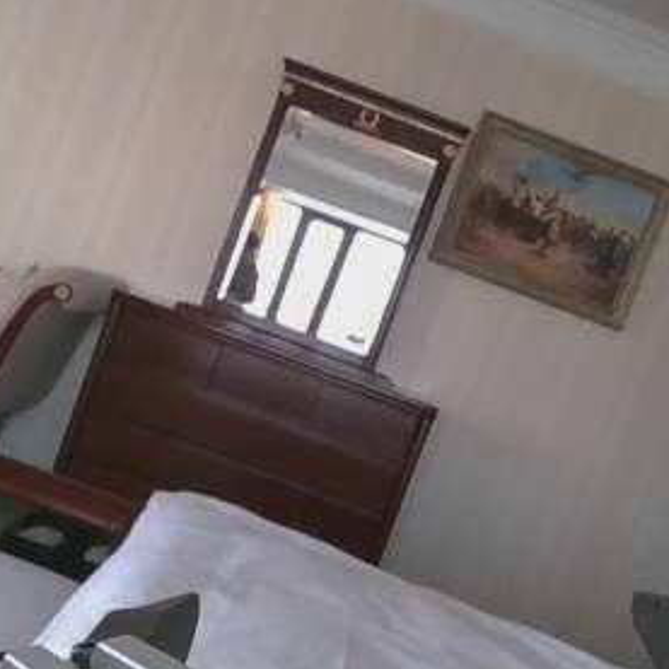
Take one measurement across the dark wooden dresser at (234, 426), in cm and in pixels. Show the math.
True size ~ 113.9 cm
Edges: (88, 377), (405, 485)
Size in pixels = sqrt((405 - 88)**2 + (485 - 377)**2) = 335 px
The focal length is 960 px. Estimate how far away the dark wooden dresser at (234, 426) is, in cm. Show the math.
Distance from the camera = focal length * true size / size in pixels = 960 * 113.9 / 335 = 326.4 cm
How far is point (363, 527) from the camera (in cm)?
328.3
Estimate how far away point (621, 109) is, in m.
3.682
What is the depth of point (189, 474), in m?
3.250
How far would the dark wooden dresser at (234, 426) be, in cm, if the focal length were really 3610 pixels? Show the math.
Distance from the camera = focal length * true size / size in pixels = 3610 * 113.9 / 335 = 1227.4 cm
